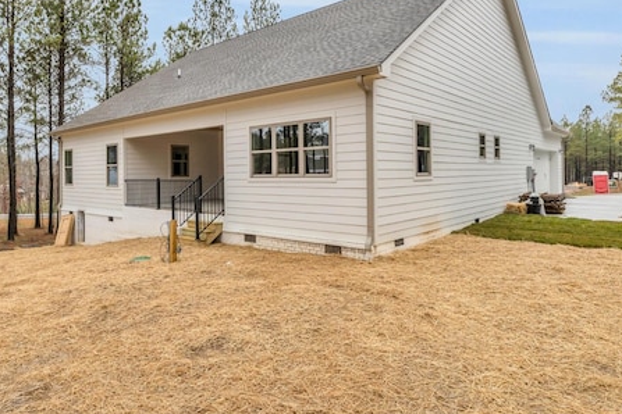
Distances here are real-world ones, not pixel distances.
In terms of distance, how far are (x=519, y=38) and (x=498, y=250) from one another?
28.1 feet

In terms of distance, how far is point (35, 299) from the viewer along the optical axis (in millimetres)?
5766

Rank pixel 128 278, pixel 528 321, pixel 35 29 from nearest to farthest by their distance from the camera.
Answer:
pixel 528 321
pixel 128 278
pixel 35 29

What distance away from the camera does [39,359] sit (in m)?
3.83

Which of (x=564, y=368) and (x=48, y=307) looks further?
(x=48, y=307)

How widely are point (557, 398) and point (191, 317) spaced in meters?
3.52

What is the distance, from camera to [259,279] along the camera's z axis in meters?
6.47

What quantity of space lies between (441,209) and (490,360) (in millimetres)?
6328

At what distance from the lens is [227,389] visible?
10.7ft

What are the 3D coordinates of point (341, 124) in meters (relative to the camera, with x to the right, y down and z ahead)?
(0.55, -1.56, 7.72)

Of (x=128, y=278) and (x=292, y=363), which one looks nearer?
(x=292, y=363)

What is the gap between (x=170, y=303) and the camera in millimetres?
5381

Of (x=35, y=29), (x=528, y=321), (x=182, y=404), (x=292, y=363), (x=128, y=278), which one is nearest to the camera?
(x=182, y=404)

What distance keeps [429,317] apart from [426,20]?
605 cm

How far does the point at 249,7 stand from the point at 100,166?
54.2 ft

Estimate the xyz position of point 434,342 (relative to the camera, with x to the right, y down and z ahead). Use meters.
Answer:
(1.16, 1.27, 4.19)

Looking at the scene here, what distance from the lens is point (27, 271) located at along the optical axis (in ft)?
26.3

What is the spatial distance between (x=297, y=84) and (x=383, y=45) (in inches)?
69.1

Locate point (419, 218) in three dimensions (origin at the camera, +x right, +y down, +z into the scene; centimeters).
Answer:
(224, 21, 897)

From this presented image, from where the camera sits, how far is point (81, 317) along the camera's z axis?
16.2 feet

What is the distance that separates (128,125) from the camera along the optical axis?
12.6 m

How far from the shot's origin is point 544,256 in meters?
8.03

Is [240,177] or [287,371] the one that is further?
[240,177]
